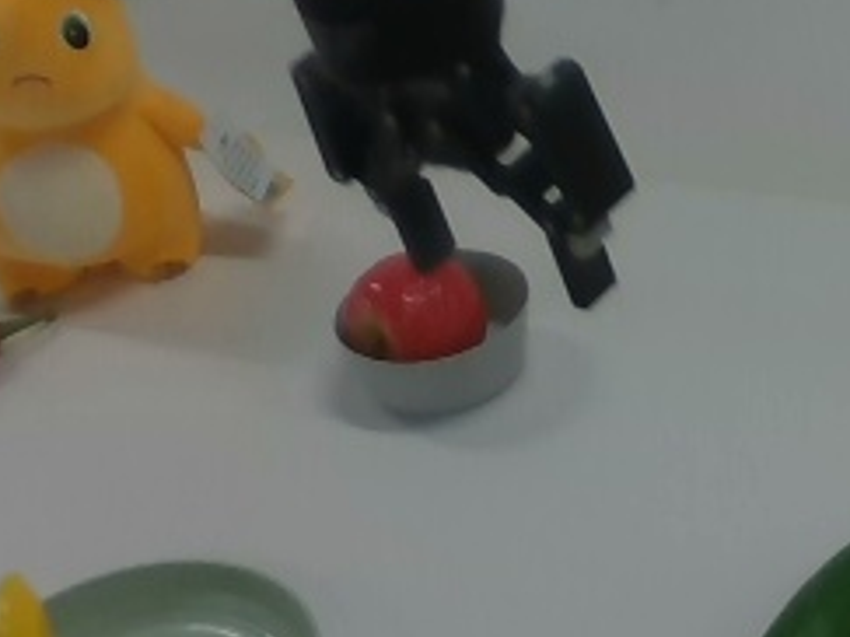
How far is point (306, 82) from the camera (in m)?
0.851
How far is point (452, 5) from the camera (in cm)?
77.2
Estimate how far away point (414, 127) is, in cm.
82.7
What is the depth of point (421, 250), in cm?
88.8
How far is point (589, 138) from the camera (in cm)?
78.6
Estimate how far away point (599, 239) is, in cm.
82.2
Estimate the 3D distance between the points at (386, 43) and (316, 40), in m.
0.032
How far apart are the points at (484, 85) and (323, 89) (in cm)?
9.5
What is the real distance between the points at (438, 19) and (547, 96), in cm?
4.8
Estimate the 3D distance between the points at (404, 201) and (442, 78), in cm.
9.5
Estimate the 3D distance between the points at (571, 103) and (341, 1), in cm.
9.1
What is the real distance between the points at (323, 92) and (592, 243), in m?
0.129
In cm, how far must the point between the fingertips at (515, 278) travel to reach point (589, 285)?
5.3
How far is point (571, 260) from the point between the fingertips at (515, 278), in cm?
5.5
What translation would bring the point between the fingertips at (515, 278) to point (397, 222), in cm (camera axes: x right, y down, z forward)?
-5.0, -2.3, 0.9
